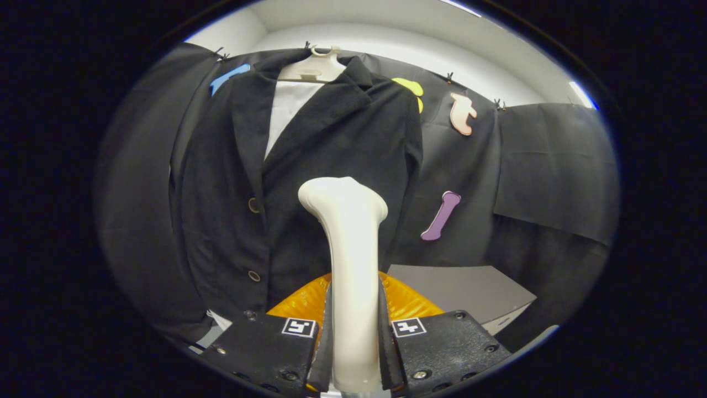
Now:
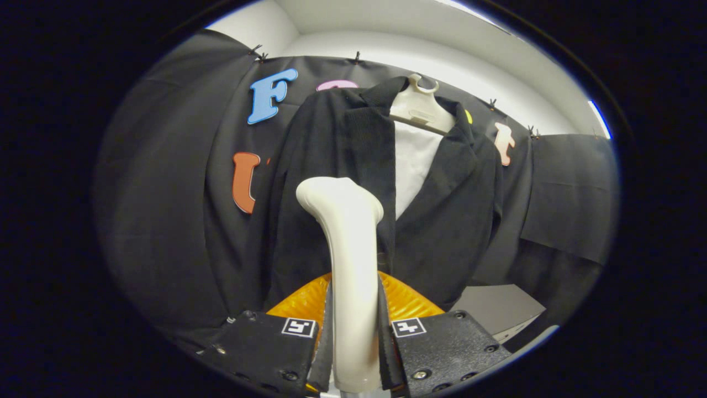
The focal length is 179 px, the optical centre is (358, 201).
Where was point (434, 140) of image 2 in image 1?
[315, 88]
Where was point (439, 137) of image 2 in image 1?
[321, 85]
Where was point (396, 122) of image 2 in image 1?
[280, 82]
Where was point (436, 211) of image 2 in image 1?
[303, 148]
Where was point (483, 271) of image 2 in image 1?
[454, 252]
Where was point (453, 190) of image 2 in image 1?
[325, 126]
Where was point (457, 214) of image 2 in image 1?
[334, 151]
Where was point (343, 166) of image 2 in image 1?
[229, 124]
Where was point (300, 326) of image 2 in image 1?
on the gripper
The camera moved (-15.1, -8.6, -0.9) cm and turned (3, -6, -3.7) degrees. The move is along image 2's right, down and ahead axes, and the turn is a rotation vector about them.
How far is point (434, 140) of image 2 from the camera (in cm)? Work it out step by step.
Same point in image 1: (315, 88)
Lens distortion: too large to triangulate
Estimated depth ≈ 24.3 cm
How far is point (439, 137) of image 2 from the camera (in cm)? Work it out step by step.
Same point in image 1: (321, 85)
Lens distortion: too large to triangulate
Estimated depth ≈ 24.5 cm
